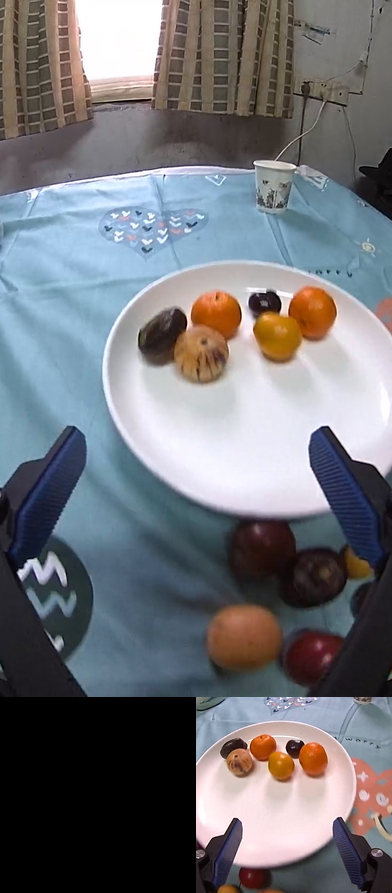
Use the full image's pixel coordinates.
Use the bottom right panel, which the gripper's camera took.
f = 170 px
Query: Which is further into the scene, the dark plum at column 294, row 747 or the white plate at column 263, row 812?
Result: dark plum
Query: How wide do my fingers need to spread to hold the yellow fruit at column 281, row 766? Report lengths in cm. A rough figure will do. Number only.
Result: 4
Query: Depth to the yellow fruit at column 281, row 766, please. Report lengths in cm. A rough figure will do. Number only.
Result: 23
